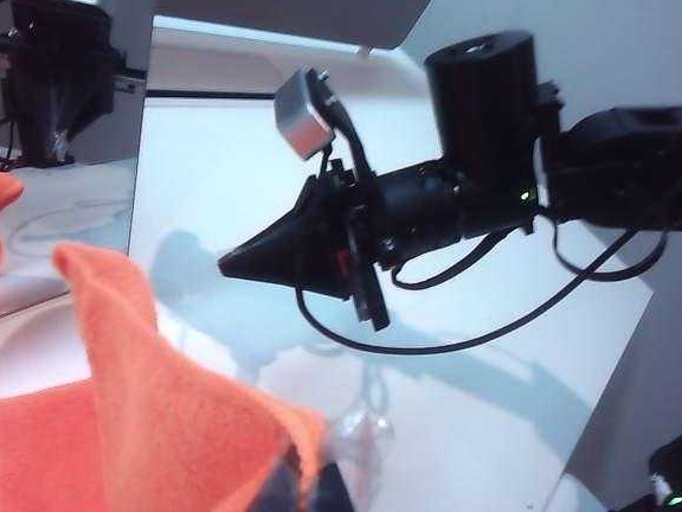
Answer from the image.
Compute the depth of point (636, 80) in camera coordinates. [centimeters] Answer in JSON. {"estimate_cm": 94.3}
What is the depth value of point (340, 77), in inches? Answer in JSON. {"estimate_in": 36.0}
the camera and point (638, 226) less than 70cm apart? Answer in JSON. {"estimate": true}
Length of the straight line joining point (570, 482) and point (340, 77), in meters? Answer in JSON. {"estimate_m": 0.692}
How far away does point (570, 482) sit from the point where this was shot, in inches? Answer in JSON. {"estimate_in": 20.7}
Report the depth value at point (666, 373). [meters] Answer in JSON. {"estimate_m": 1.060}
